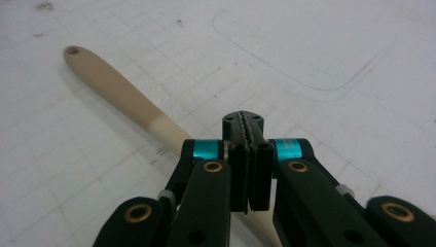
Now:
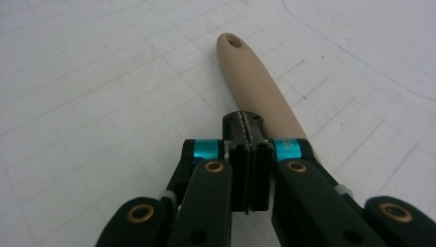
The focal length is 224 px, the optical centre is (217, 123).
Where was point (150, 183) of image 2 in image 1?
[88, 165]
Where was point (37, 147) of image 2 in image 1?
[8, 147]
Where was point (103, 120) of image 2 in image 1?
[58, 125]
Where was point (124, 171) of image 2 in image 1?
[70, 158]
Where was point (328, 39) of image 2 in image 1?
[244, 49]
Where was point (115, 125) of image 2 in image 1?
[67, 127]
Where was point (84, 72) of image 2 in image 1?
[48, 91]
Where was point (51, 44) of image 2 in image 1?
[25, 72]
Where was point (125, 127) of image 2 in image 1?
[75, 128]
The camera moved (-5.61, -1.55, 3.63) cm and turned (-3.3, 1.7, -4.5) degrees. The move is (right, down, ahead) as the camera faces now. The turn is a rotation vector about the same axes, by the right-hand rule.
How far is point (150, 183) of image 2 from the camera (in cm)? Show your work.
In image 1: (88, 165)
Lens distortion: small
Without the rotation = (88, 165) rotated by (3.3, -1.7, 4.5) degrees = (78, 142)
Disparity in x = 78 − 150 = -72 px
Pixels from centre = 78 − 217 = -139 px
Depth = (focal length × move right − pixels from centre × move ahead) / disparity = (224 × (-5.61) − (-139) × 3.63) / (-72) = (-1256.64 − (-504.57)) / (-72) = -752.07 / (-72) = 10.4 cm
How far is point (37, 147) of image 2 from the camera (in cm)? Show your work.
In image 1: (8, 147)
Lens distortion: small
Without the rotation = (8, 147) rotated by (3.3, -1.7, 4.5) degrees = (-5, 117)
Disparity in x = -5 − 37 = -42 px
Pixels from centre = -5 − 217 = -222 px
Depth = (focal length × move right − pixels from centre × move ahead) / disparity = (224 × (-5.61) − (-222) × 3.63) / (-42) = (-1256.64 − (-805.86)) / (-42) = -450.78 / (-42) = 10.7 cm
